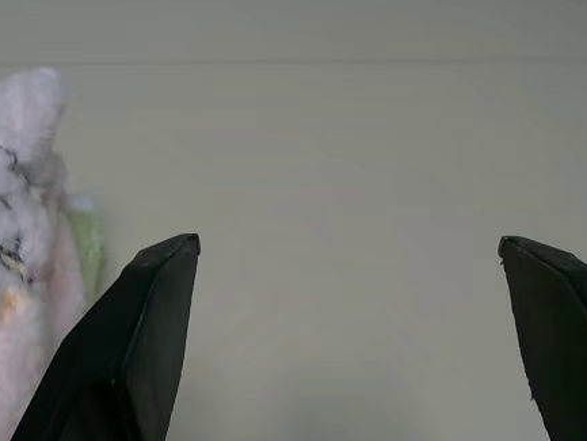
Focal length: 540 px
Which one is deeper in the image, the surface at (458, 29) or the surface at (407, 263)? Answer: The surface at (458, 29).
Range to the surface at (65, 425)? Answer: Approximately 69 mm.
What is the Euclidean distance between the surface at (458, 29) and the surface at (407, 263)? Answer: Approximately 335 mm.
